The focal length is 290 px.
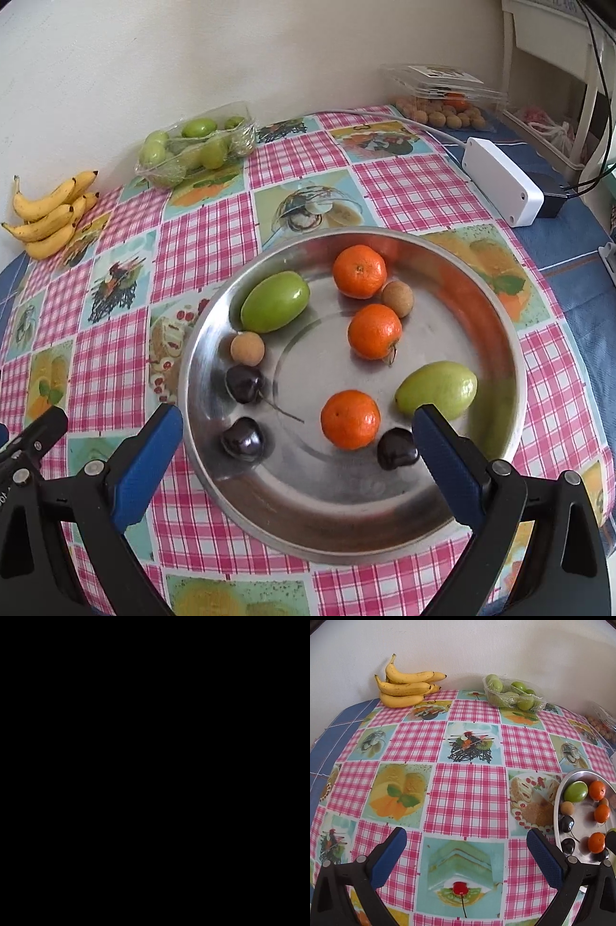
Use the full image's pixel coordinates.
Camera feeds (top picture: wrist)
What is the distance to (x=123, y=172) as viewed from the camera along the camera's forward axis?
0.429 meters

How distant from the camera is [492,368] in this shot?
0.557 feet

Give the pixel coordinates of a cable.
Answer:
(452, 140)

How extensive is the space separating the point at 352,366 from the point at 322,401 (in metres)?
0.033

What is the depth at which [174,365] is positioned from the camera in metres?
0.231

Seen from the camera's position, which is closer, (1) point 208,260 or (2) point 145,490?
(2) point 145,490

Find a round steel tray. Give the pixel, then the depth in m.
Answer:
[408,517], 0.137 m

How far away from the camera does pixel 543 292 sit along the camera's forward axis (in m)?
0.203

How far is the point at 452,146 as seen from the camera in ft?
1.059

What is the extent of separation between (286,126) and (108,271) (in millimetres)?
349

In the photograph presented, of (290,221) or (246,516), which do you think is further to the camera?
(290,221)

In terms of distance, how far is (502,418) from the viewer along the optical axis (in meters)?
0.146

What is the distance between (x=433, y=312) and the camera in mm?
211

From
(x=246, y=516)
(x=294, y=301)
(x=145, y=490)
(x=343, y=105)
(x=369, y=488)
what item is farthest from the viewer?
(x=343, y=105)

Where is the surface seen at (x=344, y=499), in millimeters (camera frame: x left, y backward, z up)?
(-25, -159, -123)

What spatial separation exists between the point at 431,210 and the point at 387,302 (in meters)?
0.134

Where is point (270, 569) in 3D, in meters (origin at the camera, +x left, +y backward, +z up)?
(0.024, -0.136, -0.177)

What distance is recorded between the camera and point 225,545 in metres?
0.150

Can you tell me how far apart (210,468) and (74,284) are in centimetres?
35.1
